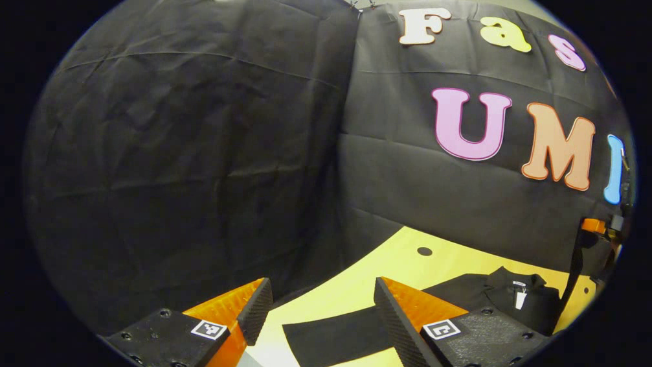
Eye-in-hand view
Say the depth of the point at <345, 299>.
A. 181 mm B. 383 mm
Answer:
B. 383 mm
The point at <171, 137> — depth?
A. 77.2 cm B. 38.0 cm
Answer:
B. 38.0 cm
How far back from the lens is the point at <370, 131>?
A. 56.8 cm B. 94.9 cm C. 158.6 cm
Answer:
B. 94.9 cm
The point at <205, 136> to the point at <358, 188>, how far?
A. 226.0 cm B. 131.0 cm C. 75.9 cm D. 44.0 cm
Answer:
C. 75.9 cm
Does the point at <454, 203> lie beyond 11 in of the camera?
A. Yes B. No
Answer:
A. Yes
